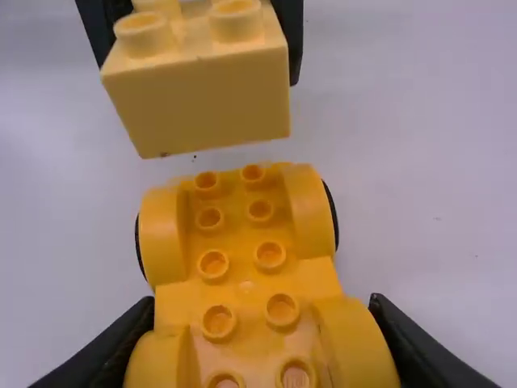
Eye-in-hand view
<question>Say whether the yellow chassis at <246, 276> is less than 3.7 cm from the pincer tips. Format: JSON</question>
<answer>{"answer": true}</answer>
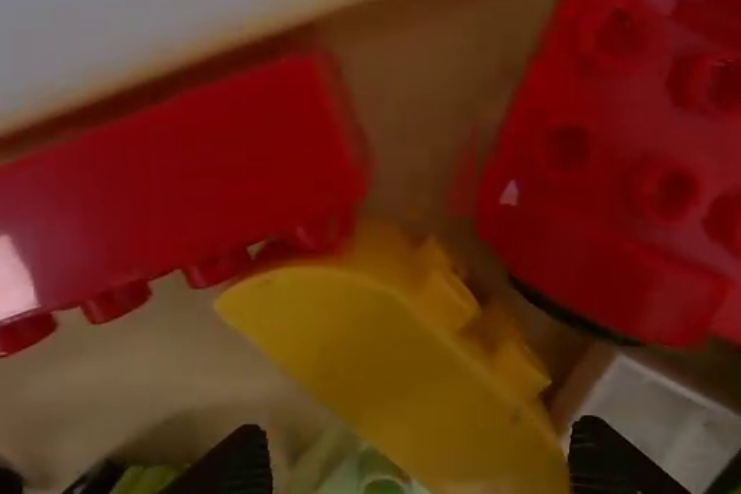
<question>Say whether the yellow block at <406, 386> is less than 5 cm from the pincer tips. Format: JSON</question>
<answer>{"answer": true}</answer>
